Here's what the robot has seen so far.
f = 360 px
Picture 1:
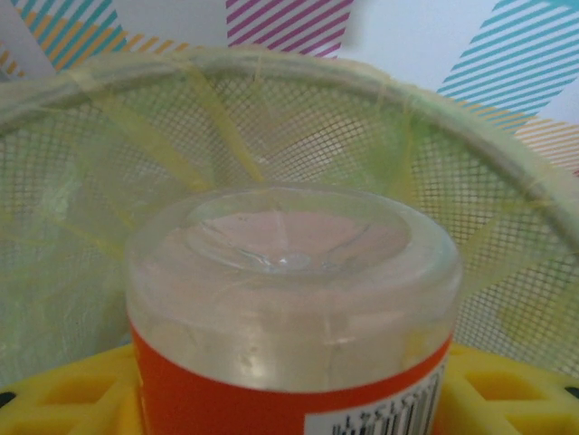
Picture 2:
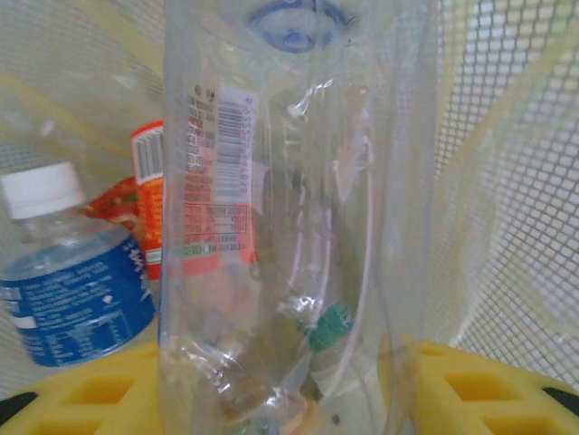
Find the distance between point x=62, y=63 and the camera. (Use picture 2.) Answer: 0.133 meters.
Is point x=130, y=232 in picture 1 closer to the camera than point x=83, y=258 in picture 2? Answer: No.
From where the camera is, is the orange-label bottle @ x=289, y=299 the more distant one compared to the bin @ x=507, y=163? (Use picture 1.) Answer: No.
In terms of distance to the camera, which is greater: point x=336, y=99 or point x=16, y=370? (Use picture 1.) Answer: Point x=16, y=370.
